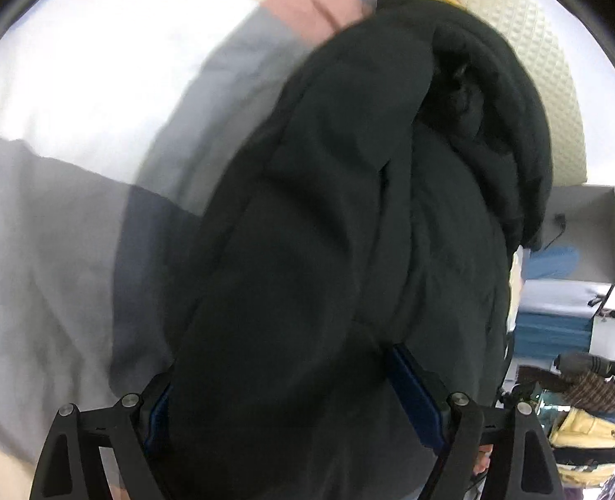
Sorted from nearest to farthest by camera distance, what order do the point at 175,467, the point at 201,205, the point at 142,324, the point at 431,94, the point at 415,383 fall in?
the point at 175,467
the point at 415,383
the point at 142,324
the point at 201,205
the point at 431,94

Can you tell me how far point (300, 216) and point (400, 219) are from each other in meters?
0.064

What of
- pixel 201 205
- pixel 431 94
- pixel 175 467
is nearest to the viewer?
pixel 175 467

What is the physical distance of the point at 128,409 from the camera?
54 mm

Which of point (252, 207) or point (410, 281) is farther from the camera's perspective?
point (410, 281)

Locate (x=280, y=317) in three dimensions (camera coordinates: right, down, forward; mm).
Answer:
(-9, 22, 82)

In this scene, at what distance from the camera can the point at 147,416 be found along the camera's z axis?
0.055 metres

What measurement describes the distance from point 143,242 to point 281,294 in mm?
76

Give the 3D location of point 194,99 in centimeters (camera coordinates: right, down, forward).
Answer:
(-6.5, -9.1, 12.2)

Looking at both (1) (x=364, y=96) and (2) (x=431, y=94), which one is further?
(2) (x=431, y=94)

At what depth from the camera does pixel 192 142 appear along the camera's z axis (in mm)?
121

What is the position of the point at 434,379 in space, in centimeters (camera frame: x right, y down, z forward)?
(4.9, 4.7, 7.8)

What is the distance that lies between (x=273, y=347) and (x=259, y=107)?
14.3 centimetres

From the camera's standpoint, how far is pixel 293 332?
0.269ft

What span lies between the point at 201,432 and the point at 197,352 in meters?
0.028

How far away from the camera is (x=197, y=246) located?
0.093m

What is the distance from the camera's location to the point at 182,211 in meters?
0.117

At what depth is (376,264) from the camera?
11.5cm

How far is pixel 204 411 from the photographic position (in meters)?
0.066

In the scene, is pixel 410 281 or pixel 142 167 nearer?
pixel 142 167

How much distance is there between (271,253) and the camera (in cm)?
8.7

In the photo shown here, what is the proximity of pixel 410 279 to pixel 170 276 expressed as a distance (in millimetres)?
126

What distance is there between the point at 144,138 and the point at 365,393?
16.9 cm
